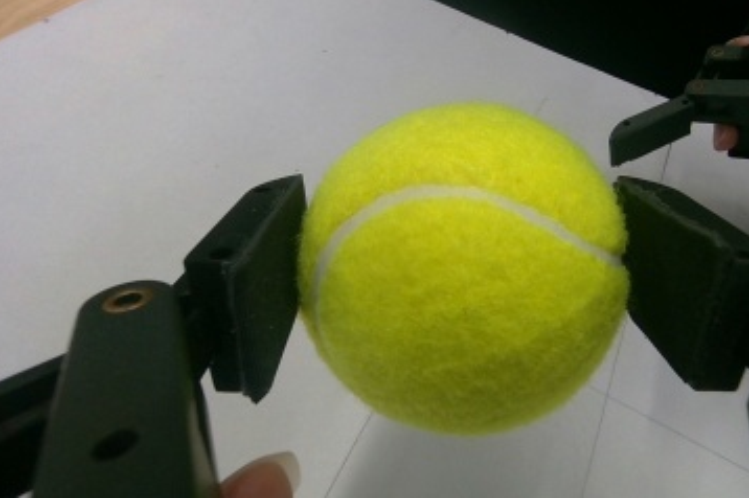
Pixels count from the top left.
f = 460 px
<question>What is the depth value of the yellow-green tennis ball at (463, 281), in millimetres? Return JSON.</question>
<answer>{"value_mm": 81}</answer>
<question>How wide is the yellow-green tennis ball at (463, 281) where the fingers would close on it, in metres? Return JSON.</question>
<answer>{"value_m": 0.067}</answer>
